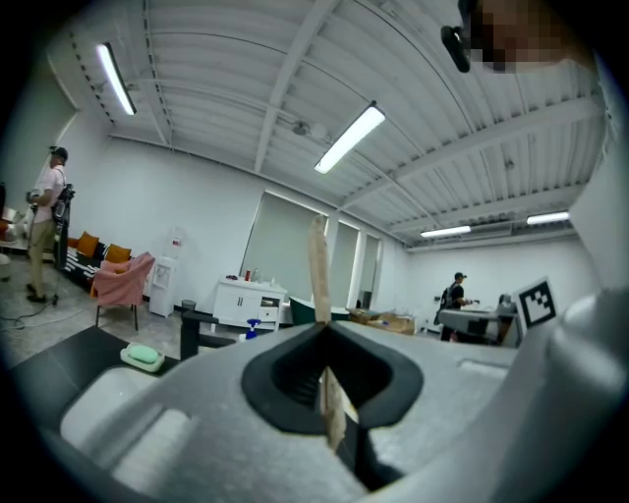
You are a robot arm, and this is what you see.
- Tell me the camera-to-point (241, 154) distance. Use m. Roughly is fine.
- Approx. 2.2 m.
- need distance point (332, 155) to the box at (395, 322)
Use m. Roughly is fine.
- Approx. 2.8 m.
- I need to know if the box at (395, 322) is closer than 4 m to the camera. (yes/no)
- Yes.
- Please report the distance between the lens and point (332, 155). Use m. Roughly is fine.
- Approx. 1.6 m.
